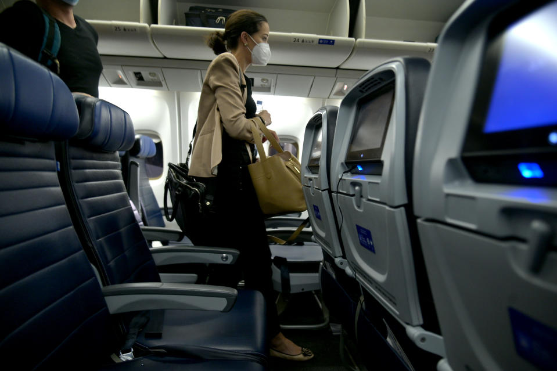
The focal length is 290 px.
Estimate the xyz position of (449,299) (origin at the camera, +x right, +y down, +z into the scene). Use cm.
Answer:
(34, 23, 57)

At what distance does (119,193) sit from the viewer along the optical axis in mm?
1397

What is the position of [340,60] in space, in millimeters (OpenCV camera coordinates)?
(704, -1427, 3303)

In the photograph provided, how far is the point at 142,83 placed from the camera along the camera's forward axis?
381cm

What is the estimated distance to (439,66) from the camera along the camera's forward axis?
577mm

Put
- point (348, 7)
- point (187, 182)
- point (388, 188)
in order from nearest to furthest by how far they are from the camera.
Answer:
point (388, 188) → point (187, 182) → point (348, 7)

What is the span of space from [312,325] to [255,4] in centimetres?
362

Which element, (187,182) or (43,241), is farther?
(187,182)

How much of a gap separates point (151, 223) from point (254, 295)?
1932 mm

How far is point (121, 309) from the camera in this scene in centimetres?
103

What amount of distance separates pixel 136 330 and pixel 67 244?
1.43 feet

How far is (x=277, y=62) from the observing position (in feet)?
11.1

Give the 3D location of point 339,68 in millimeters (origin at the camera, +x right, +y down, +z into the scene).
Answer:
(753, -1448, 3566)

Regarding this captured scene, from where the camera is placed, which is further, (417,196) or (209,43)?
(209,43)

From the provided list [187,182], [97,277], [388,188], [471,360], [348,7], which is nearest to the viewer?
[471,360]

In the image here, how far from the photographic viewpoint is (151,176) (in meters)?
4.91

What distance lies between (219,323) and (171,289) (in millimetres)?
321

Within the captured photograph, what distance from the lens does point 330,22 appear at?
366cm

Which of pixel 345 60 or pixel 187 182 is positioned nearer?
pixel 187 182

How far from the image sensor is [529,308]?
0.41m

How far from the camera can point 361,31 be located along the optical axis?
10.3 feet

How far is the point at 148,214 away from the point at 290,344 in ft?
6.29

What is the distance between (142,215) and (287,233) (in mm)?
1359
